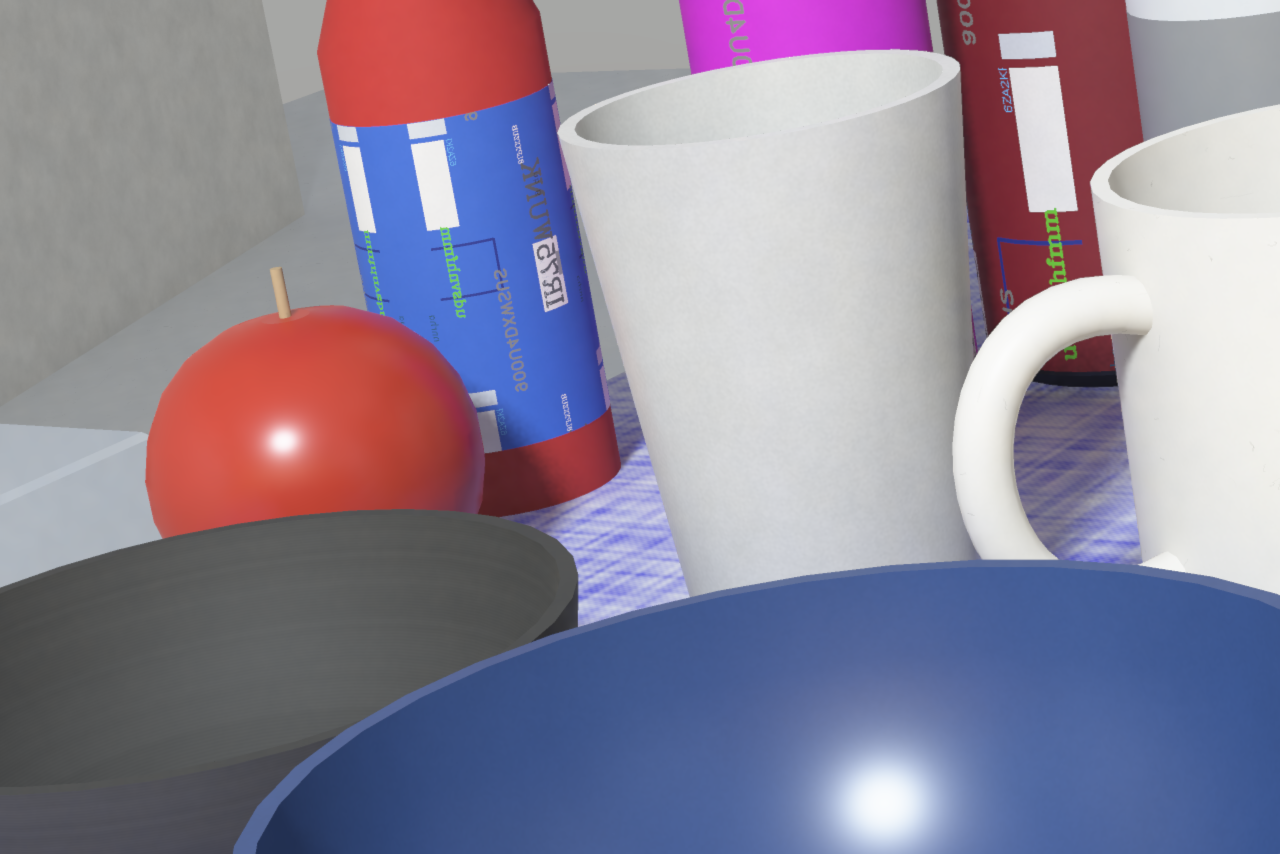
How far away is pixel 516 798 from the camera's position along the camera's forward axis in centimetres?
49.1

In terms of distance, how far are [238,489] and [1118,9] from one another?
8.72 inches

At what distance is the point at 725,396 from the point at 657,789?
10.8 centimetres

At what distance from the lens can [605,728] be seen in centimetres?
49.9

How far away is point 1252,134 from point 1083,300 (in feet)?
0.25

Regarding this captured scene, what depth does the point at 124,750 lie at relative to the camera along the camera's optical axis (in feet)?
2.02

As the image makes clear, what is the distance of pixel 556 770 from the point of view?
1.623 feet

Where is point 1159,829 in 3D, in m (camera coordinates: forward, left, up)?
(0.478, -0.072, -0.055)

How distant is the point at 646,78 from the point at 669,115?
5.83 metres

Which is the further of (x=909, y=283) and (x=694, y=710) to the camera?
(x=909, y=283)

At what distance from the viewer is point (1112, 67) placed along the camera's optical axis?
756 millimetres

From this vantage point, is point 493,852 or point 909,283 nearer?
point 493,852

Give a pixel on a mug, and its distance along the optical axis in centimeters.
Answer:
(1169, 355), 57.2 centimeters

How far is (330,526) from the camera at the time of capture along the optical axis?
625 millimetres

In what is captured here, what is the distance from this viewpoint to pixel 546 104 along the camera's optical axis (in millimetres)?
757

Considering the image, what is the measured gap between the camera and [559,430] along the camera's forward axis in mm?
765

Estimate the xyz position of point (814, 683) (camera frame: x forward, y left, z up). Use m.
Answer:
(0.504, -0.025, -0.037)

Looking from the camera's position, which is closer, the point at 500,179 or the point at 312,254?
the point at 500,179
